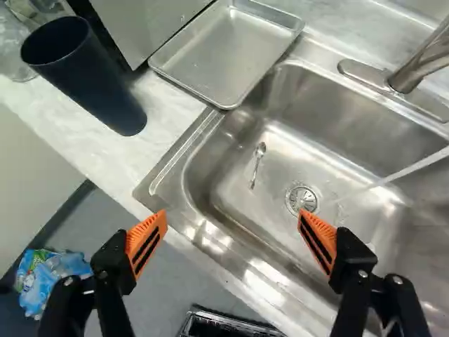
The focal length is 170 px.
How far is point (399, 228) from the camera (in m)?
0.429
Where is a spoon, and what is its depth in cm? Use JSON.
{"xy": [257, 163], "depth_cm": 52.2}
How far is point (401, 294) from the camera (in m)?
0.088
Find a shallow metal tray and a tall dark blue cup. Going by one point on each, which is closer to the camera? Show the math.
Shallow metal tray: pixel (221, 53), depth ≈ 39.5 cm
Tall dark blue cup: pixel (88, 78), depth ≈ 20.7 cm
Compare the depths: 20.7 < 39.5
Answer: tall dark blue cup
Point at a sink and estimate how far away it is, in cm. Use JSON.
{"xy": [204, 232], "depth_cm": 27.4}
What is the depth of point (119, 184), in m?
0.307
